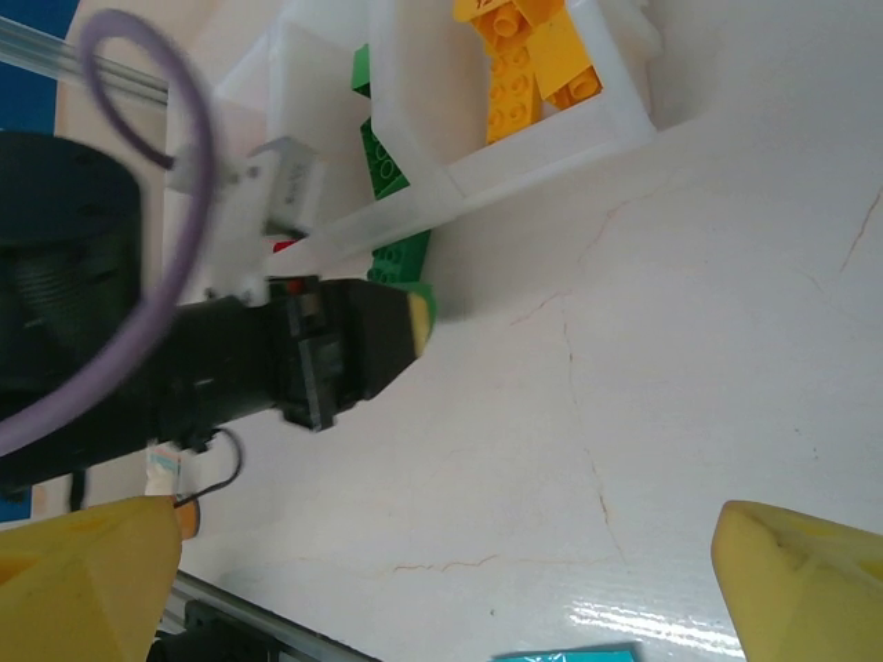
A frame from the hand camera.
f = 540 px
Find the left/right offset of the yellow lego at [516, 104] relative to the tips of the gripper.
Right 0.040 metres
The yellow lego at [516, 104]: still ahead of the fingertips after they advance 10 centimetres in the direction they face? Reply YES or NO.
YES
